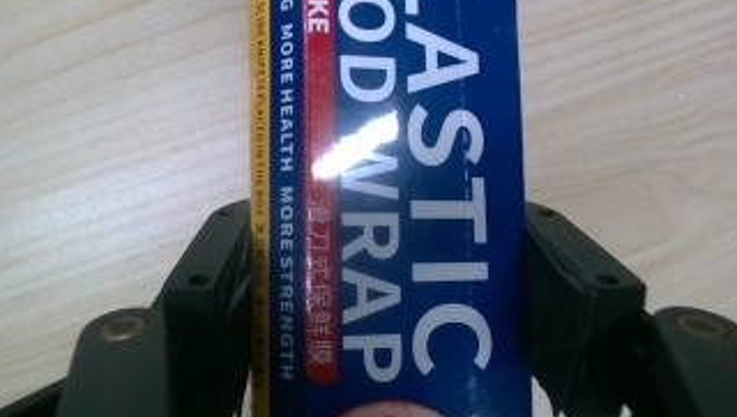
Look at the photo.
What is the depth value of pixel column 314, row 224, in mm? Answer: around 83 millimeters
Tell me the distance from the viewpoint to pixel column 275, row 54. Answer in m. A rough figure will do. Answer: around 0.09 meters
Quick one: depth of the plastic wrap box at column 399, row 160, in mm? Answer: around 87 millimeters
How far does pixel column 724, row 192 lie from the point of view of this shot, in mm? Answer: around 195 millimeters
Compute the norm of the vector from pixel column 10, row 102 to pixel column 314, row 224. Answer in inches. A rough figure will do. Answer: around 5 inches
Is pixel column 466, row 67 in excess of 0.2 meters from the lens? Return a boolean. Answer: false
